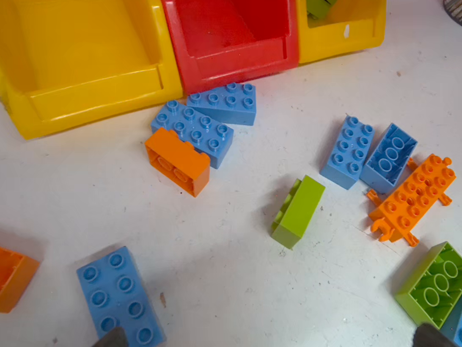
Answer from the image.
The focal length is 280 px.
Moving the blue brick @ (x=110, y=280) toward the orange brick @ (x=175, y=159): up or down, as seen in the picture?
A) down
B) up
B
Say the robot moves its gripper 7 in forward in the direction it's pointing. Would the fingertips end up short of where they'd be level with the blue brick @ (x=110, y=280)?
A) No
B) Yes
A
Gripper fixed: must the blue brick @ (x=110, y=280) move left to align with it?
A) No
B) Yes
A
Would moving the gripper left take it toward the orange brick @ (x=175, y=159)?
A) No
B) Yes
B
